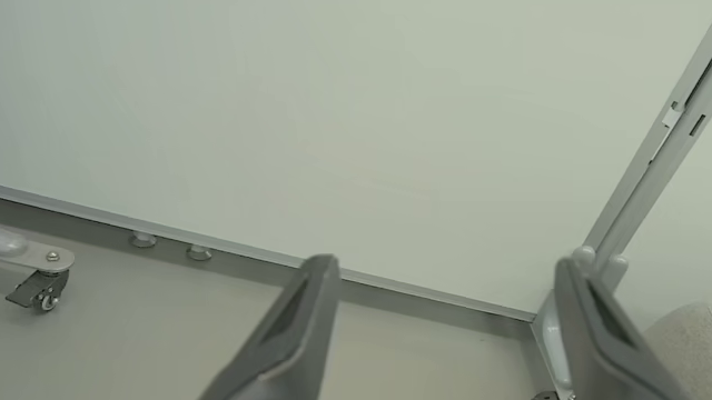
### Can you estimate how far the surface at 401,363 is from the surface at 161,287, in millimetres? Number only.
378

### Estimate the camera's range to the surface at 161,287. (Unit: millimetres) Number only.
844

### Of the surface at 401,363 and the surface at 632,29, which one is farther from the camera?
surface at 401,363

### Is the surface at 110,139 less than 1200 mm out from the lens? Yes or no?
Yes

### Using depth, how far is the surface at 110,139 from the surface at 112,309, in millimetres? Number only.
232

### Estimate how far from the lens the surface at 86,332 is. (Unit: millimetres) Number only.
736

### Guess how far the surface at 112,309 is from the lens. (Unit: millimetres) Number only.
784

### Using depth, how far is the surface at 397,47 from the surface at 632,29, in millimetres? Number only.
311

